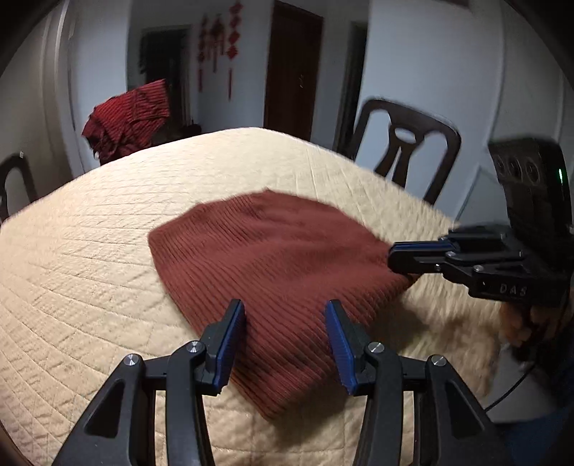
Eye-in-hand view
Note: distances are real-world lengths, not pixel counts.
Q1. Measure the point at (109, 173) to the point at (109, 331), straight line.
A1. about 42.2 cm

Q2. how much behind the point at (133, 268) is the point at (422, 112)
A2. about 32.3 cm

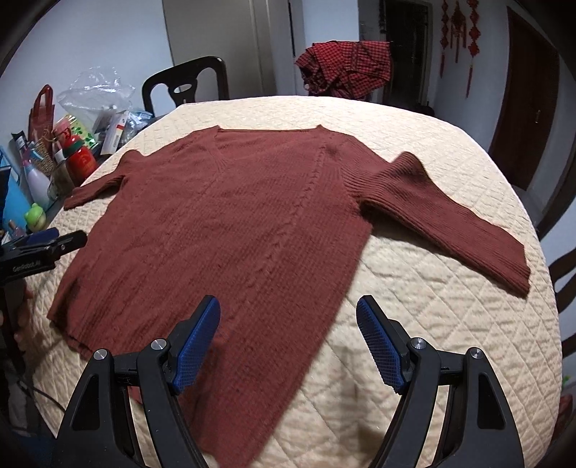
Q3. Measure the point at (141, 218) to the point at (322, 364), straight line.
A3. about 23.7 cm

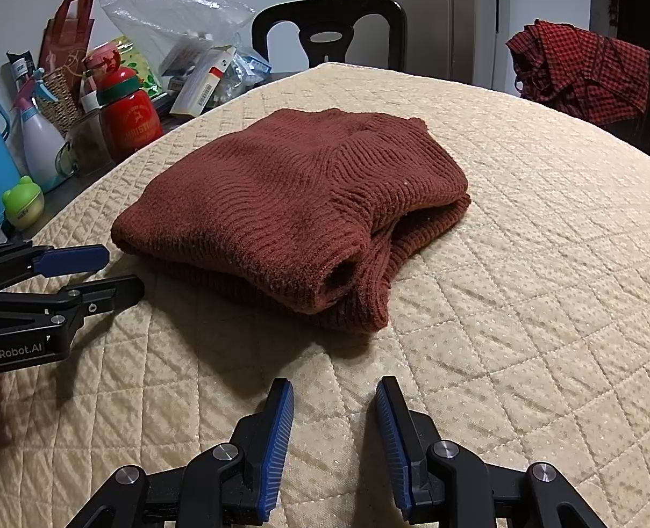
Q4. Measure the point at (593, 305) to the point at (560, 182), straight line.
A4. about 14.0 cm

